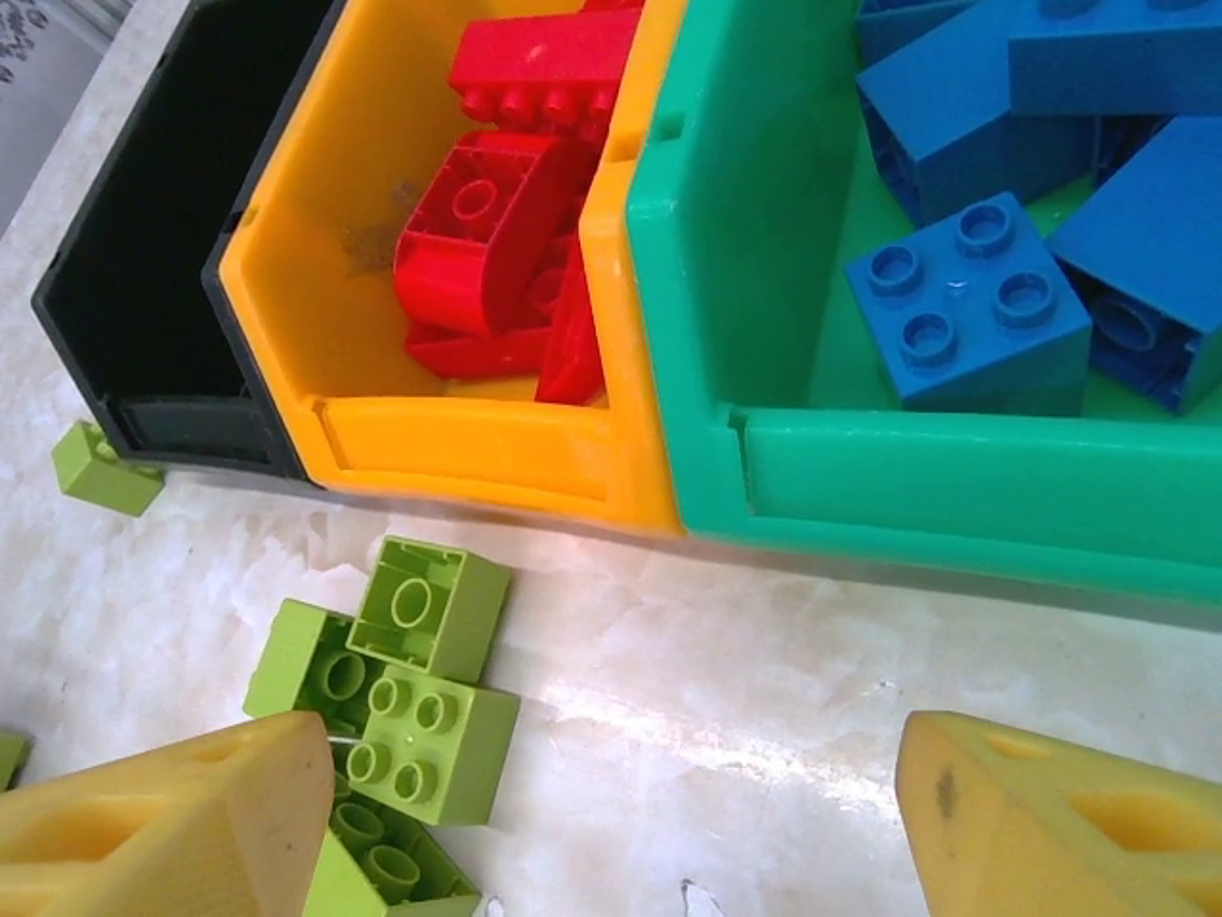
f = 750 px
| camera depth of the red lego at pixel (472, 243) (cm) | 19.5 |
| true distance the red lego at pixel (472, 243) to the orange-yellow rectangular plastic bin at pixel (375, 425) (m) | 0.053 |
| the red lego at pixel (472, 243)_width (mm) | 37 |
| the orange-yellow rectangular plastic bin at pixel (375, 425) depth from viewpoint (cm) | 19.4 |
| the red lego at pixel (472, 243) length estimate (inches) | 2.3 |
